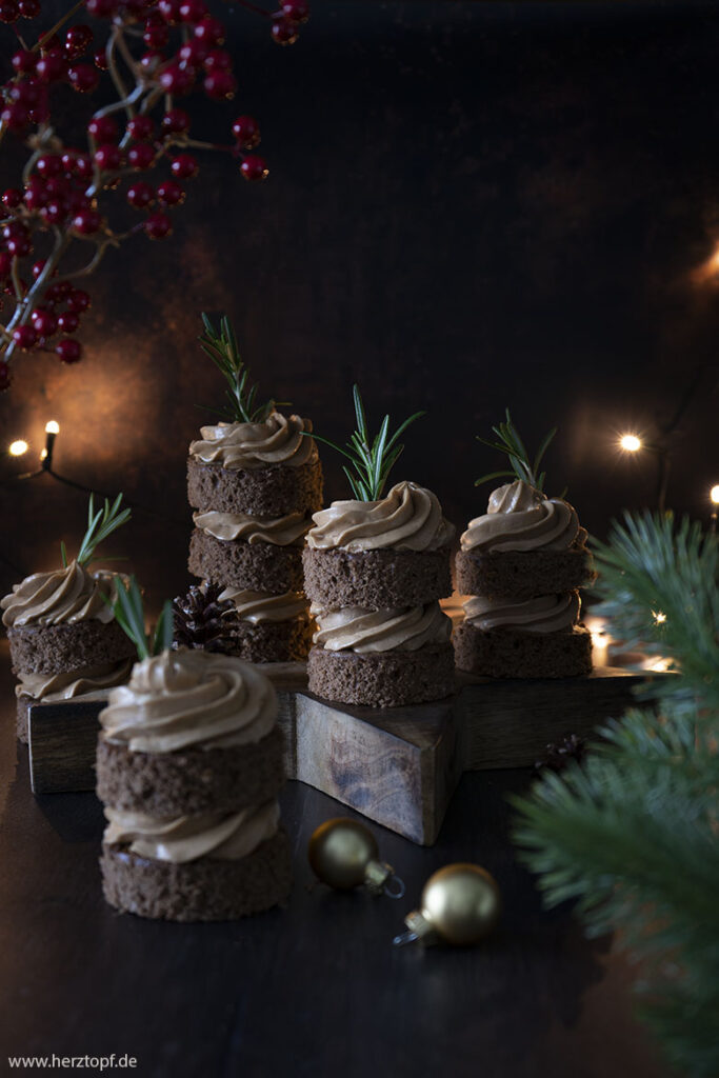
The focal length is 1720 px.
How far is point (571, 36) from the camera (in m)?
0.971
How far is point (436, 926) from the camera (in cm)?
55.2
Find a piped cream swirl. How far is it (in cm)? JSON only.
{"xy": [190, 704], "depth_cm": 55.6}
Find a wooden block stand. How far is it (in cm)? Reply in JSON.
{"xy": [379, 741], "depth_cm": 64.8}
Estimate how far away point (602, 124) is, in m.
0.984
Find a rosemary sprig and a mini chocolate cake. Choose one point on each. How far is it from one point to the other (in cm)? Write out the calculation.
Rosemary sprig: pixel (370, 453), depth ≈ 68.8 cm
Mini chocolate cake: pixel (192, 792), depth ≈ 55.3 cm
Difference across the image ≈ 13.0 cm
Depth difference = 68.8 - 55.3 = 13.5 cm
Straight-line distance = √(difference across the image² + depth difference²) = √(13.0² + 13.5²) = 18.7 cm
